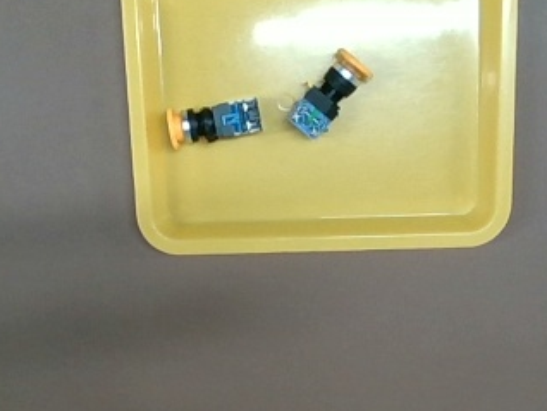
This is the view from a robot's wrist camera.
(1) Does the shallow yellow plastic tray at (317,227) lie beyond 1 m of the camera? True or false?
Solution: false
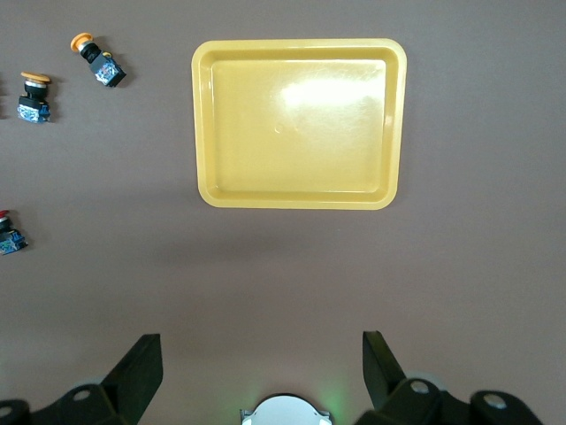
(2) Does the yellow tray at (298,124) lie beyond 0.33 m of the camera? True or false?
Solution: true
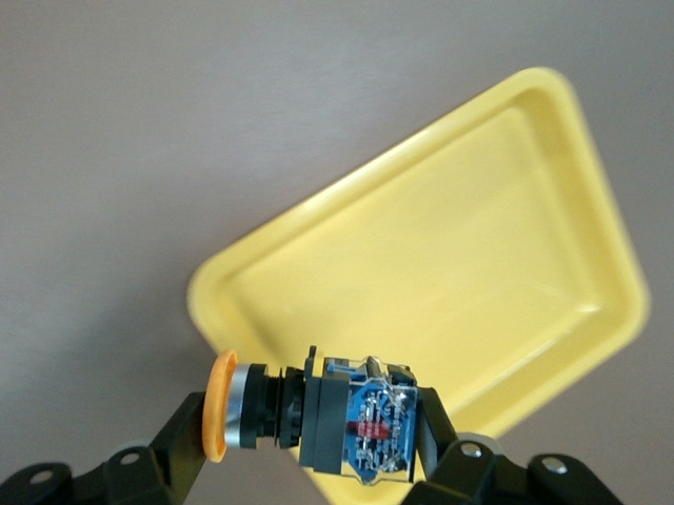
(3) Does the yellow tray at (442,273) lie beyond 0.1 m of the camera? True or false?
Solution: true
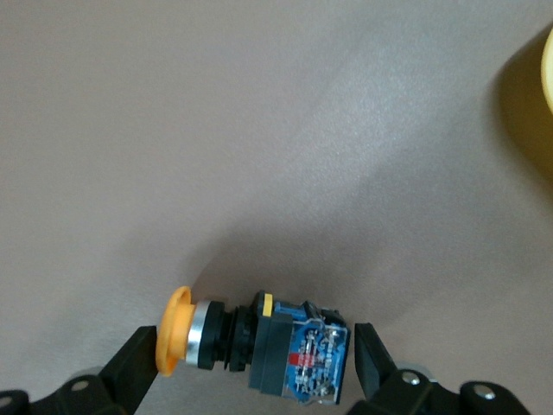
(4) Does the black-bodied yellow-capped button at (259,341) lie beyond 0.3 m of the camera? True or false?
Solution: false
